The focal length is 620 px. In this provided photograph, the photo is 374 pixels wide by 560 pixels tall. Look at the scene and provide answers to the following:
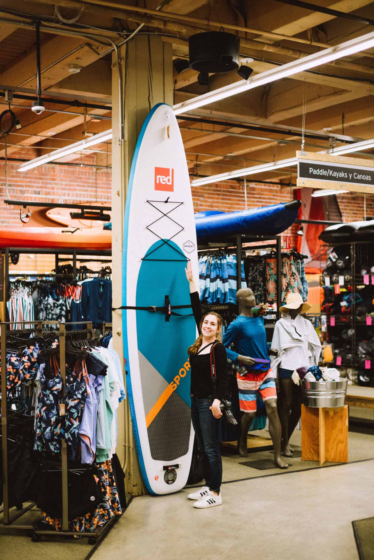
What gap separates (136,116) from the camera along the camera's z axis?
17.5ft

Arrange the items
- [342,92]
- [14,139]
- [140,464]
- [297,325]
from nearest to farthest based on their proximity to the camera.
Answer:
[140,464], [297,325], [342,92], [14,139]

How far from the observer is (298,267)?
7344mm

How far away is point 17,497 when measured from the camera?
421cm

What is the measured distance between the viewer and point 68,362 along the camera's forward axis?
13.6 feet

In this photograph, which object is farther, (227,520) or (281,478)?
(281,478)

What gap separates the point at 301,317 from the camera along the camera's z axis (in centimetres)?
630

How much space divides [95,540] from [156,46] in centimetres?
402

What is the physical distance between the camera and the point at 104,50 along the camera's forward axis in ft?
19.9

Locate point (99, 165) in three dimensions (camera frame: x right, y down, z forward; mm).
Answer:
(-1657, -2160, 11766)

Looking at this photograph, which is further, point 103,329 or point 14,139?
point 14,139

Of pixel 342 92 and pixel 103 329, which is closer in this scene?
pixel 103 329

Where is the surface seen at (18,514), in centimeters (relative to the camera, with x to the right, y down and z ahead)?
(-122, 170, 451)

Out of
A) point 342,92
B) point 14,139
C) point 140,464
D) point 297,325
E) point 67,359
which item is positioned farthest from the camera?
point 14,139

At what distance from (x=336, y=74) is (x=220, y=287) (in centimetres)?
298

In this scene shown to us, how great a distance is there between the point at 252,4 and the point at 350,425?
5.11 meters

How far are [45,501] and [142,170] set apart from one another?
8.72 feet

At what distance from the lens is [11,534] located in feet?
13.8

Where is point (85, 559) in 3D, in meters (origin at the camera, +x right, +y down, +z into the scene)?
(-0.61, 1.68, 3.74)

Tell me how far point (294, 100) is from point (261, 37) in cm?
198

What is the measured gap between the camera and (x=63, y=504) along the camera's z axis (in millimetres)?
4062

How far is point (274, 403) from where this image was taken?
576 cm

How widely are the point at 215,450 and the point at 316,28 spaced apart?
14.9 feet
